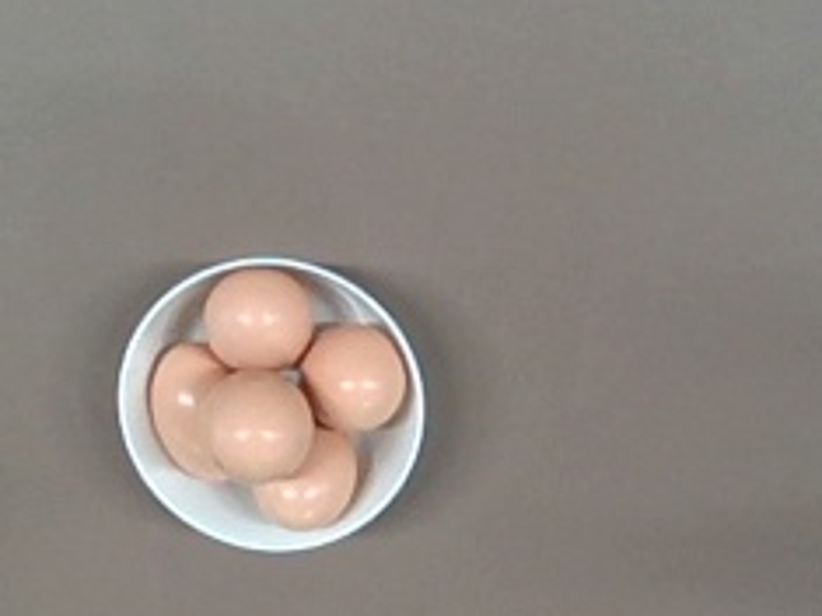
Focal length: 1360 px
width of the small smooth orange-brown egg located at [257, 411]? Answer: 1.5 inches
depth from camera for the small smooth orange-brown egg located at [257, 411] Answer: 19.5 inches
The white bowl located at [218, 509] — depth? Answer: 21.8 inches
